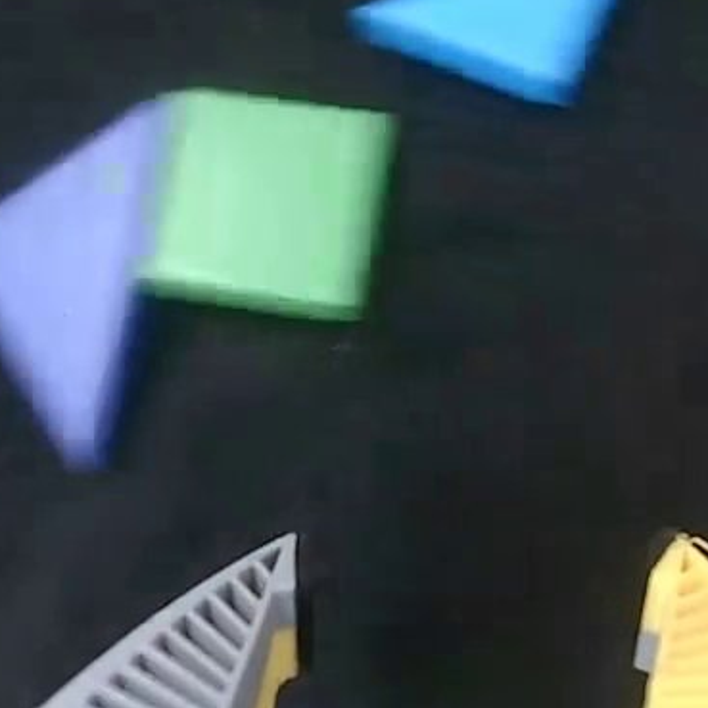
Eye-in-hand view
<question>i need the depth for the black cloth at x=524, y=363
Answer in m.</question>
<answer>0.155 meters</answer>
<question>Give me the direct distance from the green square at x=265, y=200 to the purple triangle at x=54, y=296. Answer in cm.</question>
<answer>4.2 centimeters</answer>
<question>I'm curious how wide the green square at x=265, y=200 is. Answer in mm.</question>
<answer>39 millimeters</answer>
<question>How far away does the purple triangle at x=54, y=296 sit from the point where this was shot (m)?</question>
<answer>0.157 meters</answer>
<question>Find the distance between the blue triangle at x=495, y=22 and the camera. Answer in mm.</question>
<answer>155 millimeters</answer>
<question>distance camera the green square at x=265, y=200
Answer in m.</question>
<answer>0.152 meters</answer>
